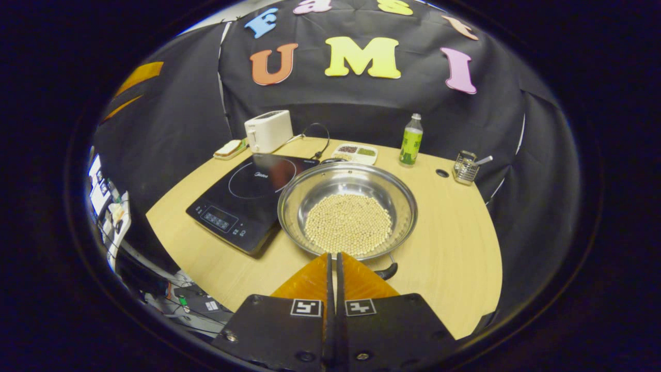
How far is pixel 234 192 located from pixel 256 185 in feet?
0.209

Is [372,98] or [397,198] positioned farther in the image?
[372,98]

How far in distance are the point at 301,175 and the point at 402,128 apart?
0.591 m

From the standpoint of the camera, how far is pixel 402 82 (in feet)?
1.773

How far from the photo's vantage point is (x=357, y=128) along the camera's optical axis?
0.754 m

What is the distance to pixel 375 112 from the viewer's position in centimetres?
68.0

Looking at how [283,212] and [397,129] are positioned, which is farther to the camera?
[397,129]

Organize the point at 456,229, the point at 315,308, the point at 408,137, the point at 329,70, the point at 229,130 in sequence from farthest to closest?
1. the point at 229,130
2. the point at 329,70
3. the point at 408,137
4. the point at 456,229
5. the point at 315,308

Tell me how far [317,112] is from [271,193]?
589 mm

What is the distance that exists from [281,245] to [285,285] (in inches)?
9.34

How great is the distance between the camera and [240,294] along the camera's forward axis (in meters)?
0.210

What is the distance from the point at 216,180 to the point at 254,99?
0.601m

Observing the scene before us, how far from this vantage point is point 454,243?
0.950ft

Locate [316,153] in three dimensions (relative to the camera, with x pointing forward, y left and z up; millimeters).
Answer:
(585, 59, 150)

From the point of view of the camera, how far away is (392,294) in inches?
3.13

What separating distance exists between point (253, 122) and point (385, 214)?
1.889 ft

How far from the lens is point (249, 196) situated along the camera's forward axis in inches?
13.89

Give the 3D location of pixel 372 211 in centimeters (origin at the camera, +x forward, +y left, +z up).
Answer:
(36.5, -8.9, -5.4)

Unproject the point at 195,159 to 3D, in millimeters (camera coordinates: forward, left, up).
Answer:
(697, 798, 200)

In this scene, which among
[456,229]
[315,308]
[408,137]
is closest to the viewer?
[315,308]

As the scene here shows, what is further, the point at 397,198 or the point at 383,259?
the point at 397,198

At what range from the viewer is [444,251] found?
27.8cm

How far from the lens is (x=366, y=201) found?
1.274ft
